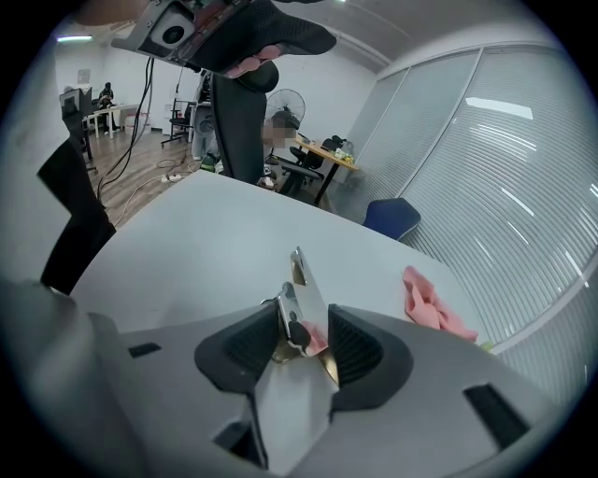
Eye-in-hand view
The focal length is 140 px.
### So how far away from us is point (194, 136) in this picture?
157.7 cm.

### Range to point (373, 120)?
159.8 cm.

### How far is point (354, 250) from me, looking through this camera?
25.6 cm.

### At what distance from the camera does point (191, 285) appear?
11.1 cm.

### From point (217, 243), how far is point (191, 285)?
5.9 cm.

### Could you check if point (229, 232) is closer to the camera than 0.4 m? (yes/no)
Yes.

